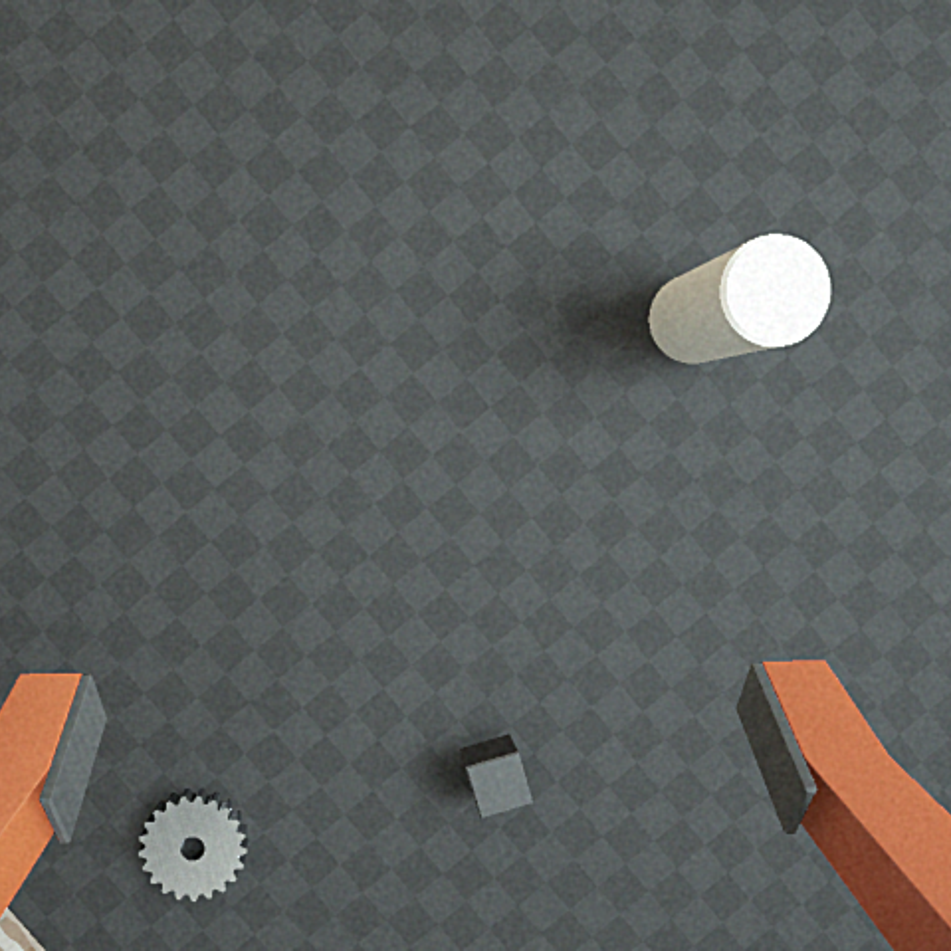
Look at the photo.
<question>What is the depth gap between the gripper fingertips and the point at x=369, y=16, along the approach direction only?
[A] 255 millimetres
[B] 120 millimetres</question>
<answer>A</answer>
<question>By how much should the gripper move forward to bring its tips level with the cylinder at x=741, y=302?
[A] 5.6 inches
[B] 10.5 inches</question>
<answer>A</answer>
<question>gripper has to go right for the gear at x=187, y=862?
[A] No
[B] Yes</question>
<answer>A</answer>
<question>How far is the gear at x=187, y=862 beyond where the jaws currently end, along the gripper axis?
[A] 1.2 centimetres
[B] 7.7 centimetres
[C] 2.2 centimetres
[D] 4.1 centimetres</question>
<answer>B</answer>
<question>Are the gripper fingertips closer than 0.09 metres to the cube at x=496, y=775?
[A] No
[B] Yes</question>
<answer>A</answer>
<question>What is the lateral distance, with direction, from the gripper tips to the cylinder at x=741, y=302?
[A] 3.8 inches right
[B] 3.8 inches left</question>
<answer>A</answer>
